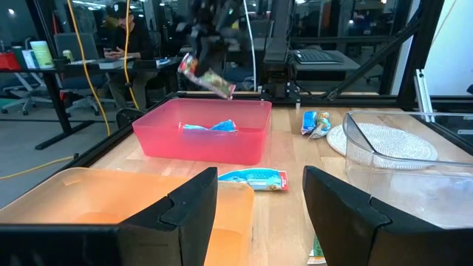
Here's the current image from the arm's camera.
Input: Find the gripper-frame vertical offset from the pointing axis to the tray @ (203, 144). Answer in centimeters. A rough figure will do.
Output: It's 11 cm down in the gripper's frame.
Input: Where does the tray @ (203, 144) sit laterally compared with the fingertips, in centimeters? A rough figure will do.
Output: Should be 8 cm left.
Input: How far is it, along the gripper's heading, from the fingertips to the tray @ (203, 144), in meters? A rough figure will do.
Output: It's 0.31 m.
